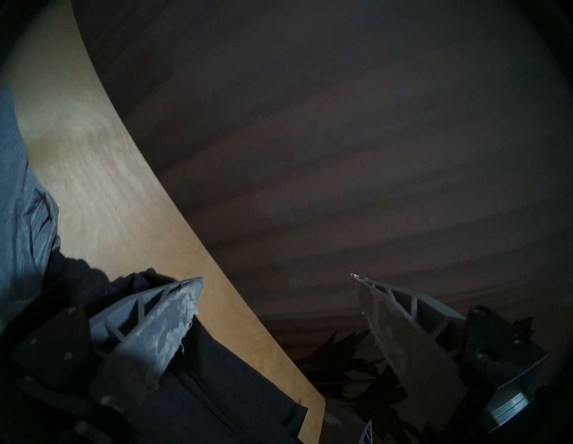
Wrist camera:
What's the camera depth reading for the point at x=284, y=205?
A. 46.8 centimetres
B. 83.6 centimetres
B. 83.6 centimetres
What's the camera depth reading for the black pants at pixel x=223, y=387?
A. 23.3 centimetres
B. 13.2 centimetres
A. 23.3 centimetres
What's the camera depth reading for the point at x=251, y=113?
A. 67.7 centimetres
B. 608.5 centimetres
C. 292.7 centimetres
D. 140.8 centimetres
A. 67.7 centimetres
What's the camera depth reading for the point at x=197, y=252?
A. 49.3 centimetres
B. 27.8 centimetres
B. 27.8 centimetres
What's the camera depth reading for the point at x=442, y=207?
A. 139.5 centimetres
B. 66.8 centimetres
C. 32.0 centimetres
B. 66.8 centimetres
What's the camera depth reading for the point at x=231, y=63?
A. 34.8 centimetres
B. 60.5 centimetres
B. 60.5 centimetres
